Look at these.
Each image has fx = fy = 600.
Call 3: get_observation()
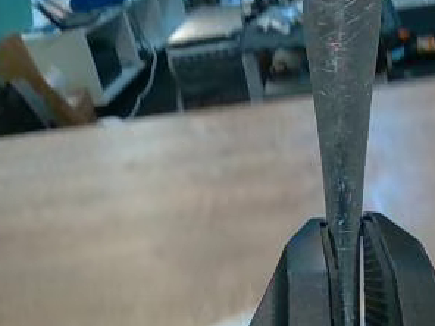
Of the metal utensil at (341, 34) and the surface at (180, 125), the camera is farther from the surface at (180, 125).
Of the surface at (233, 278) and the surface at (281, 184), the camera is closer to the surface at (233, 278).
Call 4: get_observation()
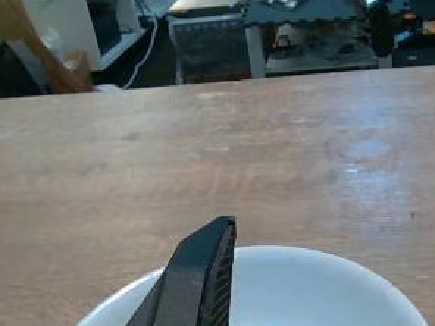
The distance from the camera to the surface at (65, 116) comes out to 60.5cm.
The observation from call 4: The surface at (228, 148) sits 48.2cm from the camera.
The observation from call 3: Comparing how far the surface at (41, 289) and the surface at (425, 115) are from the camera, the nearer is the surface at (41, 289).
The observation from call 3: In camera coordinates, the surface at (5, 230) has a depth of 52.5cm.
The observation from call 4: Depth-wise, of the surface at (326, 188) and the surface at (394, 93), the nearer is the surface at (326, 188).
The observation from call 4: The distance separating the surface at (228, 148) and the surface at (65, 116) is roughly 20.4cm.
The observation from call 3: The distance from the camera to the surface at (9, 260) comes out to 47.4cm.
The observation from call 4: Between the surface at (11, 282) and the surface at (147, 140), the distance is 18.9cm.
